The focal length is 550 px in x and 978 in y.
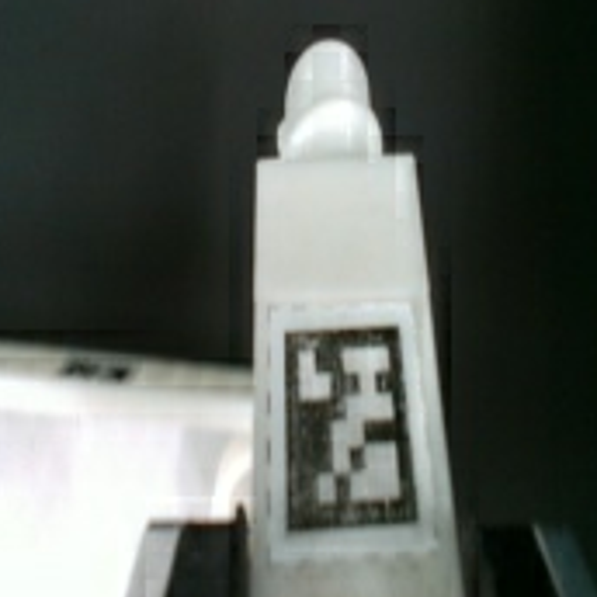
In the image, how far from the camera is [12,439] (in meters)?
0.199

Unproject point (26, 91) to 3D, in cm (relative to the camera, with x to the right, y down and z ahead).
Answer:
(-9.5, -4.1, 19.5)

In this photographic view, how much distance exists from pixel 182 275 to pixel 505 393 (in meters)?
0.127

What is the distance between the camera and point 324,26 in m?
0.202

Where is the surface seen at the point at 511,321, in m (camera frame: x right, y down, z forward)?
(0.084, 0.005, 0.213)

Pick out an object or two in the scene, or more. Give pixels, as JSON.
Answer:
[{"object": "round peg", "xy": [331, 95]}]

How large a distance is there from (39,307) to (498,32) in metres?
0.179

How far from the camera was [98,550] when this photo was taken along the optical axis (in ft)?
0.670

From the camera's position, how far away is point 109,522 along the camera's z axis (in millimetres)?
204

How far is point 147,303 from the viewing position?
0.202 meters

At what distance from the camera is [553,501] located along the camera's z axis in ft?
0.715

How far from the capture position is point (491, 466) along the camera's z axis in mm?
215

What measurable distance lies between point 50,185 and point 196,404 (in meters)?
0.071

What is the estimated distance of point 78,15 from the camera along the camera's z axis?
19.6 centimetres

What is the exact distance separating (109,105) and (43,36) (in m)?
0.026
